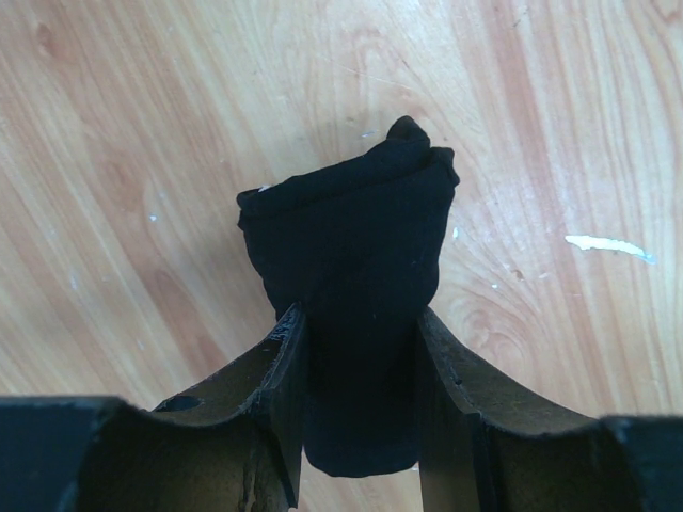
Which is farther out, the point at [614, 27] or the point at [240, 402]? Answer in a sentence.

That's the point at [614, 27].

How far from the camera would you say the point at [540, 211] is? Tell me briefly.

Around 157 millimetres.

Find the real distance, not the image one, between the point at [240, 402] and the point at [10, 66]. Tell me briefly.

Around 149 millimetres, point to point.

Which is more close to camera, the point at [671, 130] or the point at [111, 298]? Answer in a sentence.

The point at [671, 130] is nearer the lens.

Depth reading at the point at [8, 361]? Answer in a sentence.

The camera is 185 millimetres from the point at [8, 361].

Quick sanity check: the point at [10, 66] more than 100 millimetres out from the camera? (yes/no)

Yes.

